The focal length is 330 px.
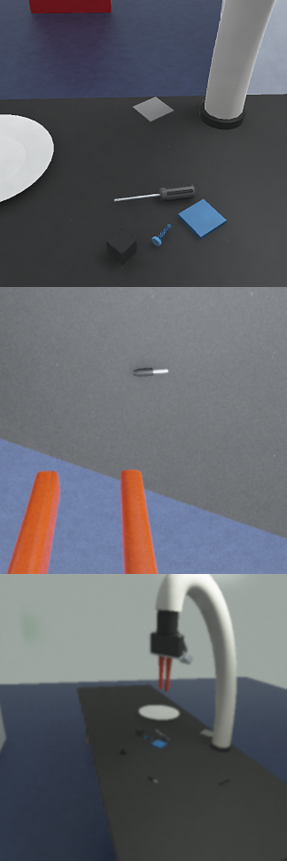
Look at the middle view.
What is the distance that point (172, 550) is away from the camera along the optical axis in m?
1.805

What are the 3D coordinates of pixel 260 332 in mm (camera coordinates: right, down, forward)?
(132, -111, 392)

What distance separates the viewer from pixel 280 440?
0.476 metres

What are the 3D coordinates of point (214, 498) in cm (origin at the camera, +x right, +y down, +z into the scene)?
(10.9, 10.5, 52.7)

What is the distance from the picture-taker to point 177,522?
1.690 meters

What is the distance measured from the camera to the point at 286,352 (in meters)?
0.408

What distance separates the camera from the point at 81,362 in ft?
1.289

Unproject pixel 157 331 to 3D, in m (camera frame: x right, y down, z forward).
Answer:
(0.015, -0.112, 0.381)

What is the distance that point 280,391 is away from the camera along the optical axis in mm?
436

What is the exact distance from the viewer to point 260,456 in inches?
19.24

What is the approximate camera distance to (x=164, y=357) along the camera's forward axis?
398mm

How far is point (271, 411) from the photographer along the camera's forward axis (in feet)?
1.476
